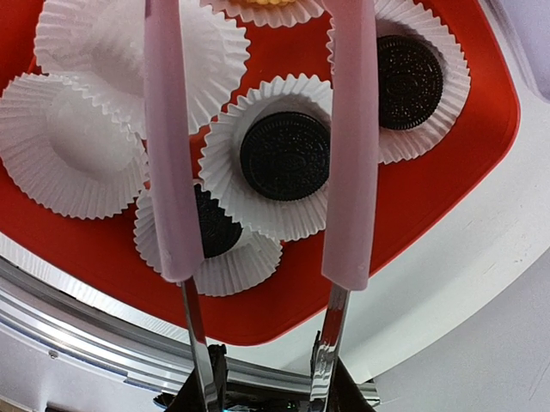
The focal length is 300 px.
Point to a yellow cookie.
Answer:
(268, 1)

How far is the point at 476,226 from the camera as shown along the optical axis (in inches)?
8.19

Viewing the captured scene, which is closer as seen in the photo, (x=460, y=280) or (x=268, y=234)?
(x=268, y=234)

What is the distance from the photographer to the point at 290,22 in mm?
96

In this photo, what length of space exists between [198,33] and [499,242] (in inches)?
12.04

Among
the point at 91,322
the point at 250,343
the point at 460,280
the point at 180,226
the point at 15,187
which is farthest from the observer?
the point at 460,280

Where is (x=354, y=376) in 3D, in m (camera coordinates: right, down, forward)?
(0.122, 0.241, 0.360)

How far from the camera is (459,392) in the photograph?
0.30 m

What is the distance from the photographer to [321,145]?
134 millimetres

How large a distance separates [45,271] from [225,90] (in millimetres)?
196

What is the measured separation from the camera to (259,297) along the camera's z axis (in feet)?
0.56

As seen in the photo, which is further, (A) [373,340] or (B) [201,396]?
(A) [373,340]

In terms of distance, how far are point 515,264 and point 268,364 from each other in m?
0.32

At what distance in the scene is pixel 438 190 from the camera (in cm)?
11.8

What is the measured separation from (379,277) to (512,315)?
0.26 metres

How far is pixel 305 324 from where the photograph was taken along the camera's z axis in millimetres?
251

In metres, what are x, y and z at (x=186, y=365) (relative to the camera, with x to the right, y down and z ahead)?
(-0.081, 0.158, 0.258)

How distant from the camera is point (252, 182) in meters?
0.14
